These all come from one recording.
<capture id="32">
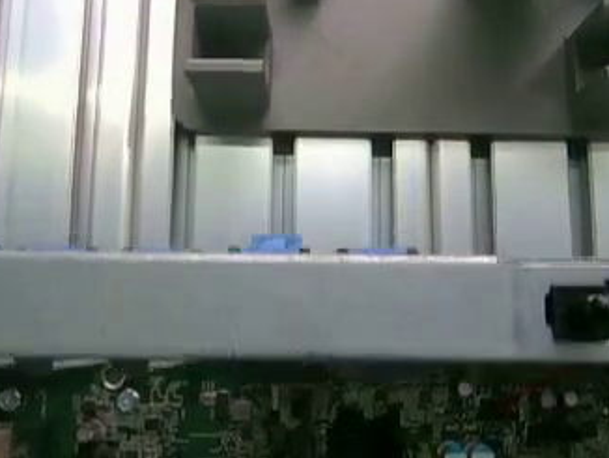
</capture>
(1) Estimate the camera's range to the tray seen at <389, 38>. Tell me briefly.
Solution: 30.0cm, roughly.
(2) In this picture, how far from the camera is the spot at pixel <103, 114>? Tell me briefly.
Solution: I'd say 30.3cm.
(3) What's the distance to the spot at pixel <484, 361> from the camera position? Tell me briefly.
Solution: Estimated at 11.7cm.
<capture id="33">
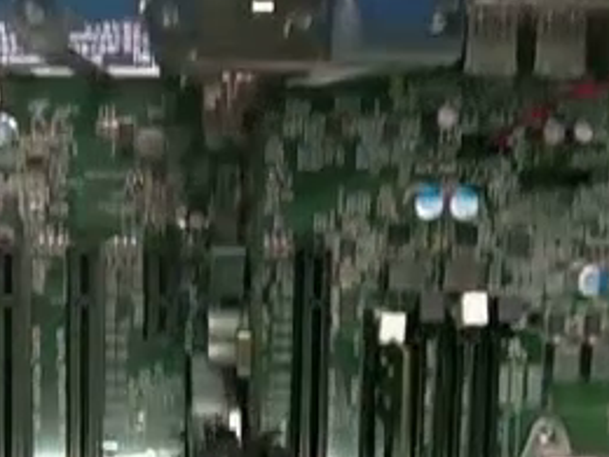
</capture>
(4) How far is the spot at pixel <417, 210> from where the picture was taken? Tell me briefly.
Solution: About 25.1cm from the camera.
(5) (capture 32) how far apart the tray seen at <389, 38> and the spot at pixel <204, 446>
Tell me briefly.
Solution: ~17.4cm
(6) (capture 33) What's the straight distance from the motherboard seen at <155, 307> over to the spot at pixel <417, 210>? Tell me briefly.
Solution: Approximately 7.6cm.
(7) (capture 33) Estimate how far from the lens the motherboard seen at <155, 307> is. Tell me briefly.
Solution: Its depth is about 25.1cm.
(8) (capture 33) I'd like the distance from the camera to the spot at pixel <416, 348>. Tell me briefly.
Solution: The spot at pixel <416, 348> sits about 25.7cm away.
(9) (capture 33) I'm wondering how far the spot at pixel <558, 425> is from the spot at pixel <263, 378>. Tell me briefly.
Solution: Roughly 8.4cm in a straight line.
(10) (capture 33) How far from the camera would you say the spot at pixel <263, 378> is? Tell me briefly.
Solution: 25.6cm or so.
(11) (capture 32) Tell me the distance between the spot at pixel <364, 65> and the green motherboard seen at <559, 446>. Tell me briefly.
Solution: They're about 16.3cm apart.
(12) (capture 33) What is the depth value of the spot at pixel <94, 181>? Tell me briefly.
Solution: Depth: 24.7cm.
